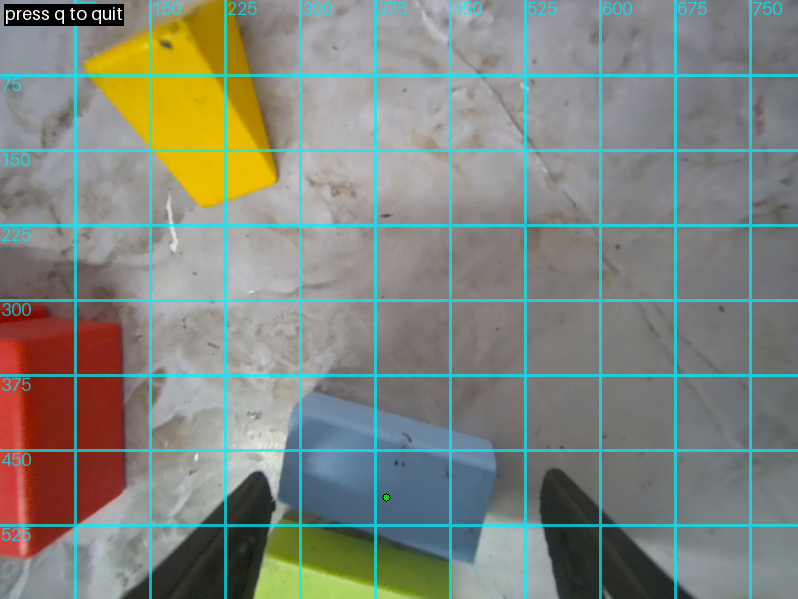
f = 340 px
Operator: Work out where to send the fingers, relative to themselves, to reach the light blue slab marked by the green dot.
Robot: Head 5 mm left, 6 mm down and 2 mm forward.
